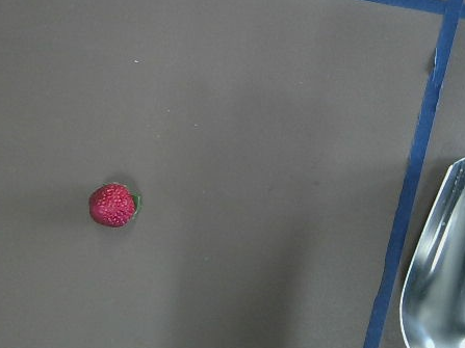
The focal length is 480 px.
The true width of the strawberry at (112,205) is 3.2 cm.
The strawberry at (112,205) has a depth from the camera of 33.8 cm.
